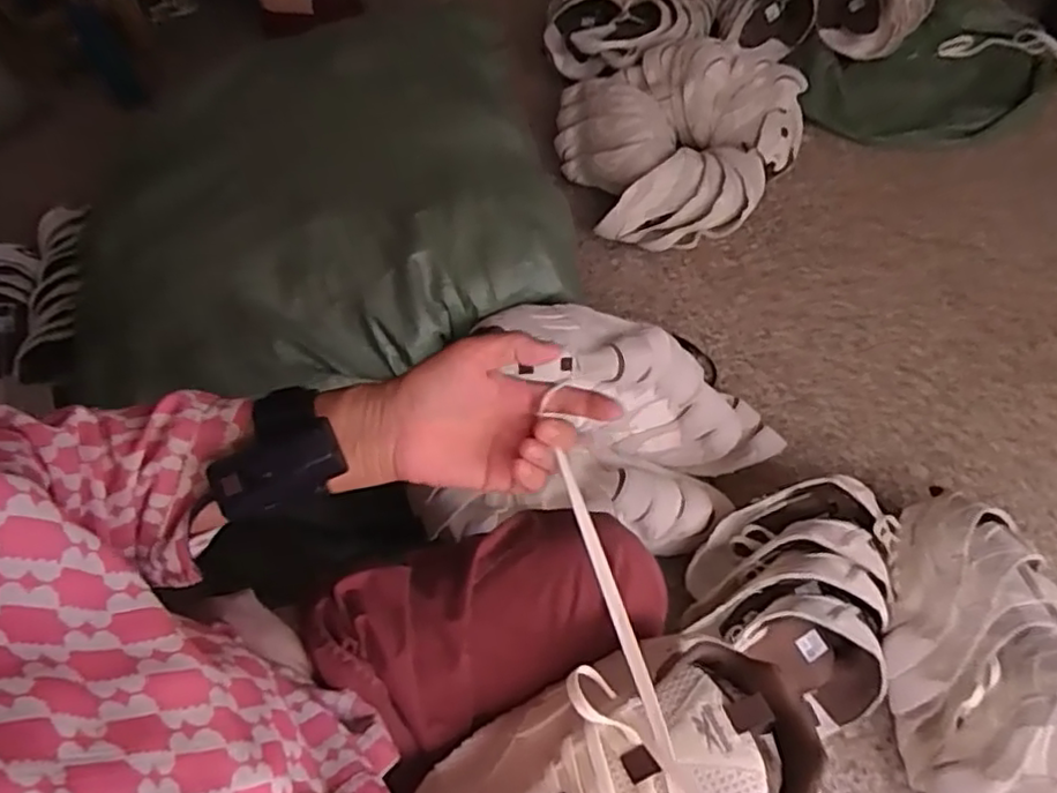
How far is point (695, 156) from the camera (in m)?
1.105
